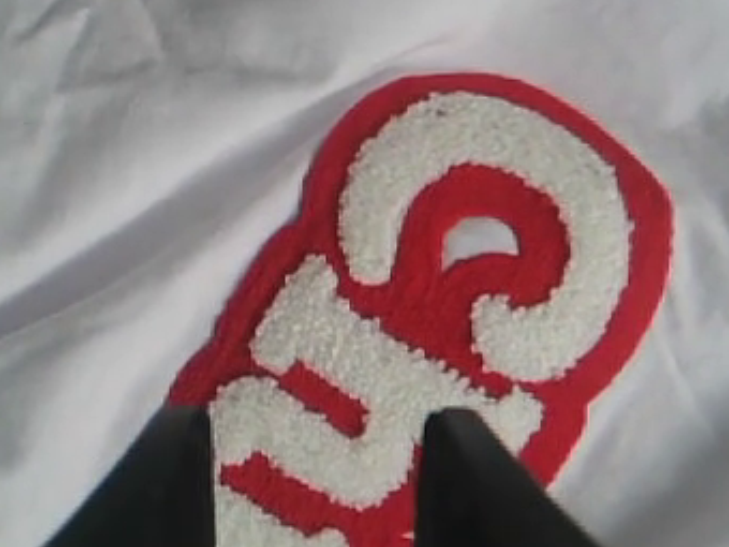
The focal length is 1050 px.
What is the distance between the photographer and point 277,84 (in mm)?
263

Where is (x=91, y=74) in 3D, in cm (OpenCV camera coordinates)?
(-6.7, -4.9, 25.4)

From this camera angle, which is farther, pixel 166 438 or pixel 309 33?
pixel 309 33

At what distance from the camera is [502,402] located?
10.27 inches

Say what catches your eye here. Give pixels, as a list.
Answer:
- lettering (457, 279)

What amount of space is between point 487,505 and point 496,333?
168 mm

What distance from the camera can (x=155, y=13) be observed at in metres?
0.27

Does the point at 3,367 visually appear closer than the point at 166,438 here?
No

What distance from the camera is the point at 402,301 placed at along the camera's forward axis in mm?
261

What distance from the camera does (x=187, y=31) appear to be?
267 millimetres

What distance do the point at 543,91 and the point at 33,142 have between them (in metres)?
0.13

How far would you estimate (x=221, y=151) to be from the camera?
256mm

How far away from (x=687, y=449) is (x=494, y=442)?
0.551 ft

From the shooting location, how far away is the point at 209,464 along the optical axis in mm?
106

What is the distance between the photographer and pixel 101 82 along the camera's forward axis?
0.834 feet

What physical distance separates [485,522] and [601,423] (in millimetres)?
180

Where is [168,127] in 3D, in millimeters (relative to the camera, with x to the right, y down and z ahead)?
(-48, -35, 253)
